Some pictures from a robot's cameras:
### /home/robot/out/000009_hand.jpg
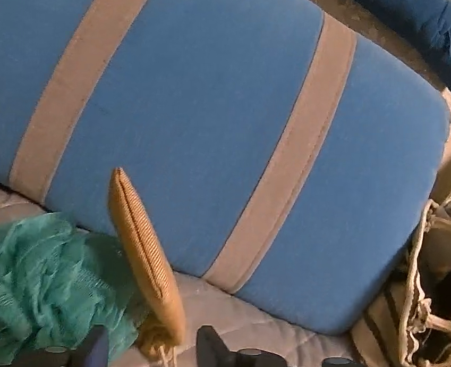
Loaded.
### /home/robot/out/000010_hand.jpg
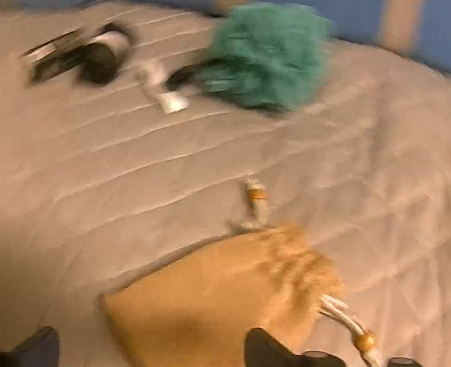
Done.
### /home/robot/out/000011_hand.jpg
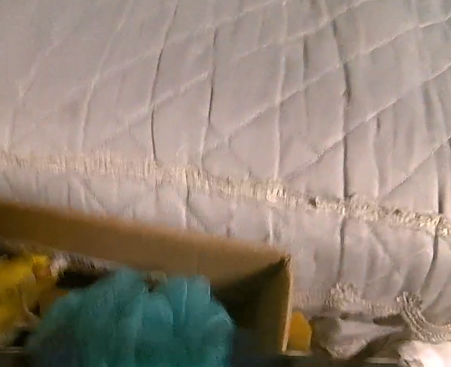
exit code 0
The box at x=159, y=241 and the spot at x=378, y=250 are 14.6 cm apart.
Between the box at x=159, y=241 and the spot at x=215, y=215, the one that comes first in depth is the box at x=159, y=241.
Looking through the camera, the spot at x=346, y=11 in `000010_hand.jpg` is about 46.8 cm away.
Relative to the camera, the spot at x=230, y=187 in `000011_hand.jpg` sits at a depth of 25.6 cm.
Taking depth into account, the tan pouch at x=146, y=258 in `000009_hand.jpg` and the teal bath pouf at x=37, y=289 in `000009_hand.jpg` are 6.2 cm apart.
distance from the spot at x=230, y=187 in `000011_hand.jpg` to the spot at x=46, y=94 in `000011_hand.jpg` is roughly 15.1 cm
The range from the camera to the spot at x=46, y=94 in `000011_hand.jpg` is 26.9 cm.
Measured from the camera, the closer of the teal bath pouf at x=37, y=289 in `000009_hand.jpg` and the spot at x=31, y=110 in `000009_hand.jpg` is the teal bath pouf at x=37, y=289 in `000009_hand.jpg`.
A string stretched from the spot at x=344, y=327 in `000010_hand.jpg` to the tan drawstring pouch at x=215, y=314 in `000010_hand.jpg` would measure 8.5 cm.
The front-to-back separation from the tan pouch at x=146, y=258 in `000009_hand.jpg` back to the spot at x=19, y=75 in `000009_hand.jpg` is 14.1 cm.
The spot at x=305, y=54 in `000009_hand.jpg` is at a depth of 38.9 cm.
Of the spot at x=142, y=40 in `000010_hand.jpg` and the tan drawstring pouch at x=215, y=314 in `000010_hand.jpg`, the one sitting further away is the spot at x=142, y=40 in `000010_hand.jpg`.
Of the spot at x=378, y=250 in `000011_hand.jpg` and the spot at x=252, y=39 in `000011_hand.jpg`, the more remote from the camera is the spot at x=252, y=39 in `000011_hand.jpg`.
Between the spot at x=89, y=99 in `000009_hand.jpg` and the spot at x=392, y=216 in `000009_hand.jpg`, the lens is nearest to the spot at x=89, y=99 in `000009_hand.jpg`.
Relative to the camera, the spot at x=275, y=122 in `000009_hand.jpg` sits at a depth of 38.3 cm.
